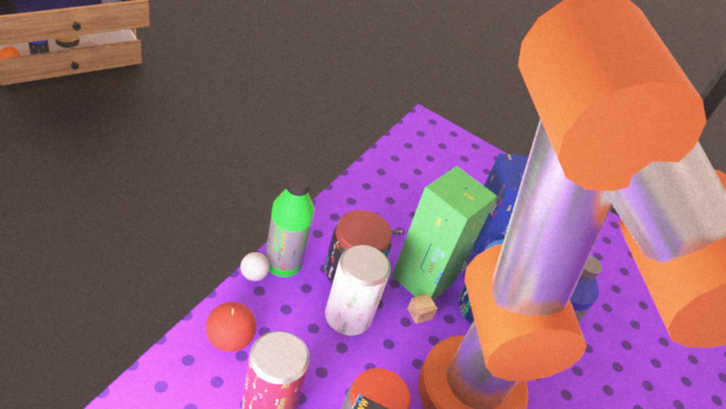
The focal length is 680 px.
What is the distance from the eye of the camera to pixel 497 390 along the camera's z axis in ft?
2.676

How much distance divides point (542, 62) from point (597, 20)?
49 millimetres

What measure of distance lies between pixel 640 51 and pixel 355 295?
1.580 feet

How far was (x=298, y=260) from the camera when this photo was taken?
37.60 inches

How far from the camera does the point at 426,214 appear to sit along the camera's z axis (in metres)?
0.898

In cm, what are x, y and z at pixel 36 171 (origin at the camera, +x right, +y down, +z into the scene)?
(-103.7, -10.4, 216.5)

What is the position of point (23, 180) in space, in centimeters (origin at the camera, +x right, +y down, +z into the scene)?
(-106.1, -7.5, 213.0)

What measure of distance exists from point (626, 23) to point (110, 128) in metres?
2.143

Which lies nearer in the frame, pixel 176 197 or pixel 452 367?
pixel 452 367

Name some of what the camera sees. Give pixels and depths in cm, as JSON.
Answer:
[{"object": "ball", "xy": [254, 266], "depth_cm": 93.0}, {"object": "cube", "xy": [422, 308], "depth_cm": 94.8}, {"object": "can", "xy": [356, 289], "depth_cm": 84.8}, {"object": "box", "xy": [442, 233], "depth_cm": 89.3}]

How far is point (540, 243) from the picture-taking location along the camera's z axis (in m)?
0.624

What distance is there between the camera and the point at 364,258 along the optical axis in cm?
86.5

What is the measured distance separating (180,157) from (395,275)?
1512 mm

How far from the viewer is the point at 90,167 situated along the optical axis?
7.289 ft

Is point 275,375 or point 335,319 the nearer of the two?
point 275,375

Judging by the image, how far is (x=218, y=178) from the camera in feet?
7.560

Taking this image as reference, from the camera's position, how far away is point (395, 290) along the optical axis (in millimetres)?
995

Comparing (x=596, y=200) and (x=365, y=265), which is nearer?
(x=596, y=200)
